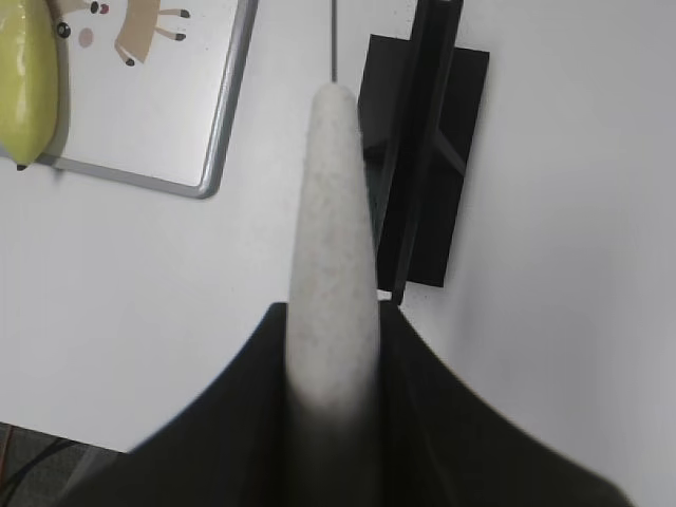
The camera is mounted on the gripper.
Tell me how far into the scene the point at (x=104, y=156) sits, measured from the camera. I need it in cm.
37
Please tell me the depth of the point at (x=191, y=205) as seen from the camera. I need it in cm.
37
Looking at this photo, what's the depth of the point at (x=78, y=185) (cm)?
38
